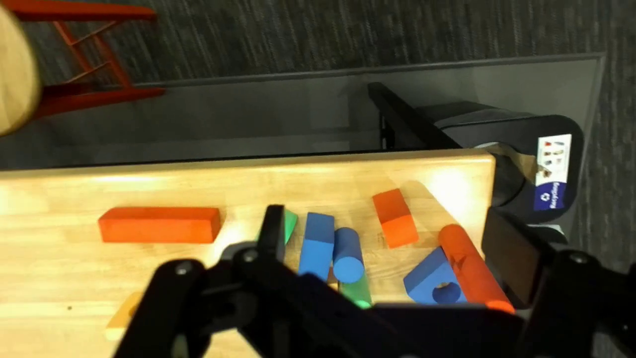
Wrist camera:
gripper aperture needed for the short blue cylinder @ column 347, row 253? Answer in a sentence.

The short blue cylinder @ column 347, row 253 is roughly 3.5 centimeters across.

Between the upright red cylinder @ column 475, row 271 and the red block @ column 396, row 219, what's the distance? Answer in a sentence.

The distance of the upright red cylinder @ column 475, row 271 from the red block is about 10.2 centimeters.

